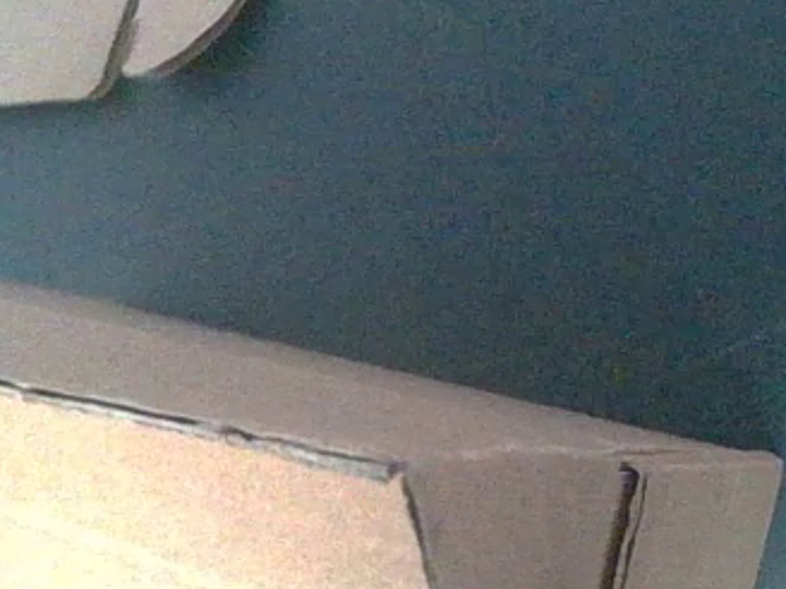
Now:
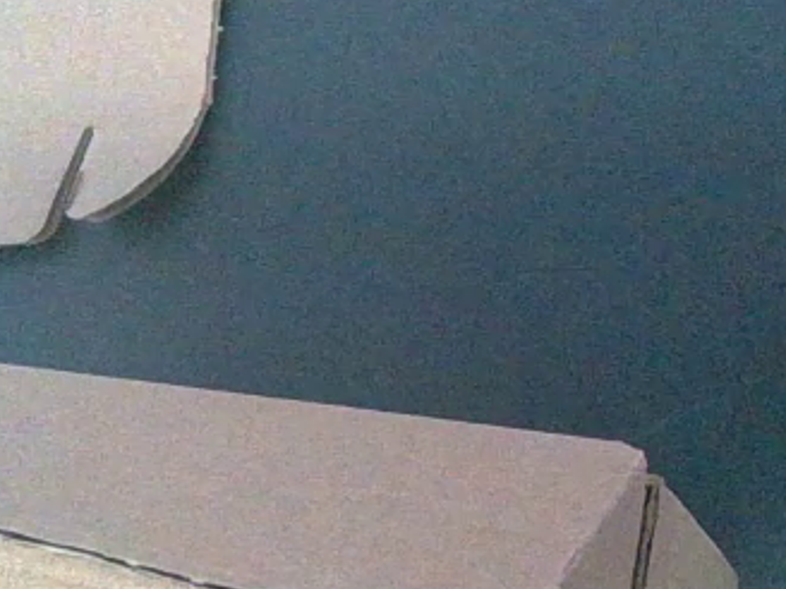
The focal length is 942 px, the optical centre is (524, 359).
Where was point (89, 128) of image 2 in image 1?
out of view
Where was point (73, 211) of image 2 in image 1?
[128, 67]
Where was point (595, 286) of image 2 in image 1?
[679, 174]
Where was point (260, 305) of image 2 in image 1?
[319, 174]
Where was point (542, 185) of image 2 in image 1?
[628, 53]
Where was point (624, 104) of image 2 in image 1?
out of view
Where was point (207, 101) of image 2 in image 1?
out of view
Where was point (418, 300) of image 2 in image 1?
[484, 179]
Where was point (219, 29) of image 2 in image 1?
out of view
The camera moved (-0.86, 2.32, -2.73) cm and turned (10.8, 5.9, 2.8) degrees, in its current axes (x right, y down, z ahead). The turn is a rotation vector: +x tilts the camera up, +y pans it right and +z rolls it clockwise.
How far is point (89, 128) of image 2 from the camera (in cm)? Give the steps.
In image 1: out of view, so can't triangulate
Estimated depth ≈ 41.3 cm
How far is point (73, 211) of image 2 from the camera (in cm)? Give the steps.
In image 1: (128, 67)
Lens distortion: small
Corrected for the turn = (128, 67) rotated by (-10.8, -5.9, -2.8) degrees = (16, 265)
Parallax in x = 16 - 73 = -57 px
Pixels from centre = 16 - 524 = -508 px
Depth = (focal length × move right - pixels from centre × move ahead) / parallax = (942 × (-0.86) - (-508) × (-2.73)) / (-57) = (-810.12 - 1386.84) / (-57) = -2196.96 / (-57) = 38.5 cm
